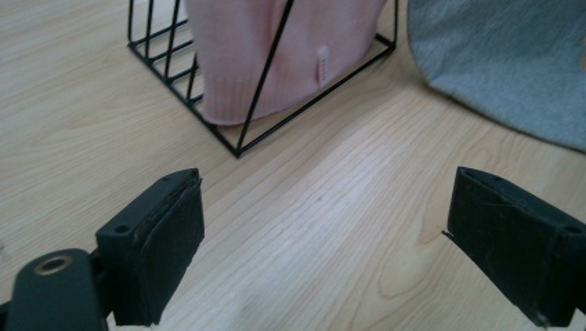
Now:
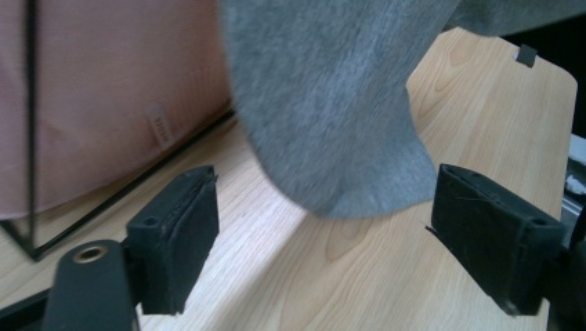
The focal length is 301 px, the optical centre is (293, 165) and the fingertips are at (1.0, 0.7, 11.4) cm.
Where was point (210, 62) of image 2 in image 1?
[365, 15]
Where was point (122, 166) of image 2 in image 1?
[292, 97]
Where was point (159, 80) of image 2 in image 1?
[335, 24]
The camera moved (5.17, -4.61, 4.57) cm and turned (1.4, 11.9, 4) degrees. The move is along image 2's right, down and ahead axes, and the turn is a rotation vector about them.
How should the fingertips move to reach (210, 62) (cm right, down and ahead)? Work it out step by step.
Same point in image 1: (365, 15)
Lens distortion: small
Corrected for the turn = (365, 15) rotated by (-1.4, -11.9, -4) degrees = (291, 25)
Shift in x = 291 − 210 = 81 px
Pixels from centre = 291 − 293 = -2 px
Depth = (focal length × move right − pixels from centre × move ahead) ÷ shift = (301 × 5.17 − (-2) × 4.57) ÷ 81 = (1556.17 − (-9.14)) ÷ 81 = 1565.31 ÷ 81 = 19.3 cm
Right of the camera = (x − centre x) × depth ÷ focal length = (210 − 293) × 19.3 ÷ 301 = -5.3 cm
Down from the camera = (y − centre y) × depth ÷ focal length = (62 − 165) × 19.3 ÷ 301 = -6.6 cm
Offset = (right, down, depth) − fingertips = (-5.3, -6.6, 19.3) − (1.0, 0.7, 11.4) = (-6.3, -7.3, 7.9) cm
Would closing now pinch that exact spot? no
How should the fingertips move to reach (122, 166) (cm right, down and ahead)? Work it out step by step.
Same point in image 1: (292, 97)
Lens distortion: small
Corrected for the turn = (292, 97) rotated by (-1.4, -11.9, -4) degrees = (224, 106)
Shift in x = 224 − 122 = 102 px
Pixels from centre = 224 − 293 = -69 px
Depth = (focal length × move right − pixels from centre × move ahead) ÷ shift = (301 × 5.17 − (-69) × 4.57) ÷ 102 = (1556.17 − (-315.33)) ÷ 102 = 1871.5 ÷ 102 = 18.3 cm
Right of the camera ≈ -10.5 cm
Down from the camera ≈ 0.0 cm
Offset = (right, down, depth) − fingertips = (-10.5, 0.0, 18.3) − (1.0, 0.7, 11.4) = (-11.5, -0.7, 6.9) cm
Would closing now pinch that exact spot? no
